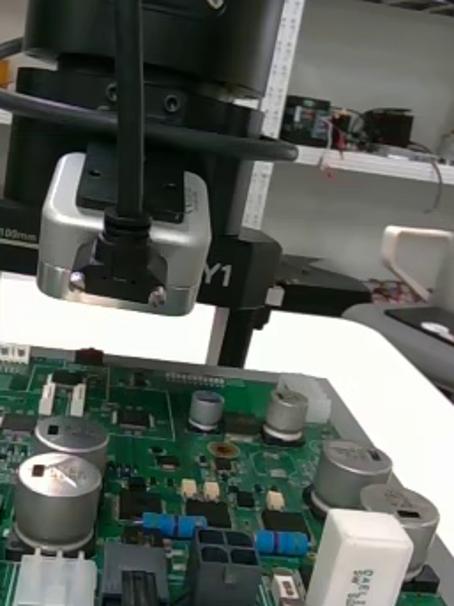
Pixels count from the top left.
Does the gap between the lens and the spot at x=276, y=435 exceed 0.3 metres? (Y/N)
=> N
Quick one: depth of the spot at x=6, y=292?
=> 0.80 metres
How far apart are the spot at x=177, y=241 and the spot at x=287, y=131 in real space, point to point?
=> 2.40 metres
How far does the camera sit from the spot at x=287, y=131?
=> 2.49 metres
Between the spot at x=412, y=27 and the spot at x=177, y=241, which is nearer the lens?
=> the spot at x=177, y=241
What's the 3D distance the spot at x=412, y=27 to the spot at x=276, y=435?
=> 2.88 metres
